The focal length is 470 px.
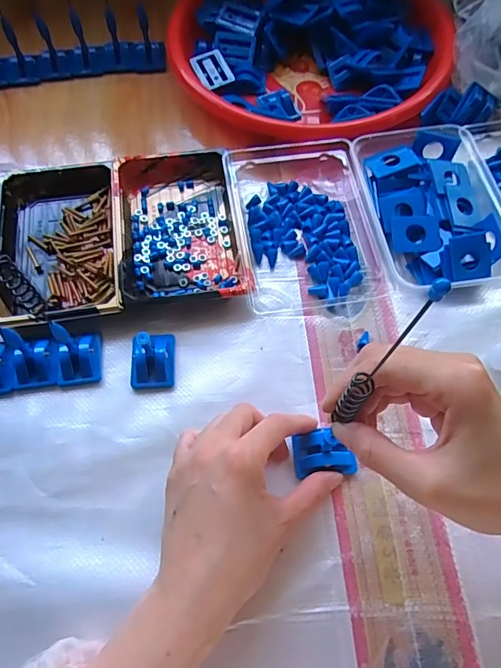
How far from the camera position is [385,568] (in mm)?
313

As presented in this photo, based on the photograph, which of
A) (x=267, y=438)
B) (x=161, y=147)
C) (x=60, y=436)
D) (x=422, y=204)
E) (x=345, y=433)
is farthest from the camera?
(x=161, y=147)

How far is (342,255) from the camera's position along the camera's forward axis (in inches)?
16.45

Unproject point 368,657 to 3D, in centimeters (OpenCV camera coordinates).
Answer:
(7.3, 20.0, 29.3)

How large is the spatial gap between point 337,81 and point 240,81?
106 millimetres

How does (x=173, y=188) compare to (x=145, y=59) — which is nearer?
(x=173, y=188)

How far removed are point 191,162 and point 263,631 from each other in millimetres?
395

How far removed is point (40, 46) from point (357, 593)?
613 millimetres

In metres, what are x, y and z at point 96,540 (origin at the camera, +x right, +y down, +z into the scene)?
(-0.105, 0.141, 0.323)

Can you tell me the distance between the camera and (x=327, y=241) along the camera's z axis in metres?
0.424

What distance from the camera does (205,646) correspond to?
0.253 m

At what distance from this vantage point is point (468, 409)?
0.748 feet

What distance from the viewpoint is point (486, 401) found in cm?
23.0

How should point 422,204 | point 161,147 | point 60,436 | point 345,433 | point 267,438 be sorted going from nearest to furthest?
point 345,433 → point 267,438 → point 60,436 → point 422,204 → point 161,147

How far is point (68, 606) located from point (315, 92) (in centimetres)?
52.1

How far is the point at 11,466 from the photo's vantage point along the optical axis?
349 millimetres

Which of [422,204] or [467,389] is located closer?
[467,389]

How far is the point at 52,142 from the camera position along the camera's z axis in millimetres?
500

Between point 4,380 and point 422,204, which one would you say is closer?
point 4,380

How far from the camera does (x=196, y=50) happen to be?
1.710 ft

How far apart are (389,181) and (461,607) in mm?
336

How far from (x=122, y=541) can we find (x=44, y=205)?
31.7cm

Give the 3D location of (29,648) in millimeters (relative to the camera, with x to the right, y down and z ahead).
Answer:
(-138, 196, 296)
